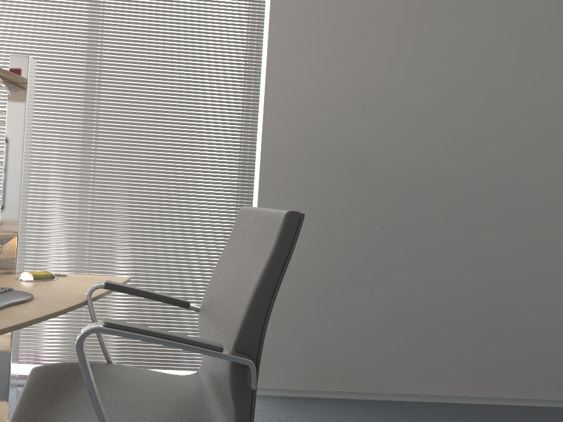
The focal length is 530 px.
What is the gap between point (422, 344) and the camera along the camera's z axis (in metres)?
3.03

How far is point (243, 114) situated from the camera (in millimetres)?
2996

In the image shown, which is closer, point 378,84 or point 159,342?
point 159,342

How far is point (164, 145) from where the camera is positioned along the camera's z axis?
2965mm

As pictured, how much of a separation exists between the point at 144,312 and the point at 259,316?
6.15ft

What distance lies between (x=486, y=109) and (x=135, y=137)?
1.99m

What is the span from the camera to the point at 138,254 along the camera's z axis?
2.97m

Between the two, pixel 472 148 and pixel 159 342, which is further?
pixel 472 148

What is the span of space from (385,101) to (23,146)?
1886 millimetres

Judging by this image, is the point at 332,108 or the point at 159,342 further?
the point at 332,108

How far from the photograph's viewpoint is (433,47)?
3.01 meters

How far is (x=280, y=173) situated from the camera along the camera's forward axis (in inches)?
116

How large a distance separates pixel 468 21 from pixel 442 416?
2177 millimetres

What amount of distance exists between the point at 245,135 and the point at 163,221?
2.19 feet

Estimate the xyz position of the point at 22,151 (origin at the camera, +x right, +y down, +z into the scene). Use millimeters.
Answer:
(-989, -226, 2015)

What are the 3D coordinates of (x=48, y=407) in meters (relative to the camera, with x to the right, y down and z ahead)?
(-0.55, 0.46, 1.25)

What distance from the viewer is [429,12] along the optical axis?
3.00 meters

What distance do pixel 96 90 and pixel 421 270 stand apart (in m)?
2.09

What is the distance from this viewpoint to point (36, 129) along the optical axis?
2.92 m

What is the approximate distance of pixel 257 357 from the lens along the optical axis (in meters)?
1.28

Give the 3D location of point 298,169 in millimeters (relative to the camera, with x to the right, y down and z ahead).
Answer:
(95, -234, 2958)
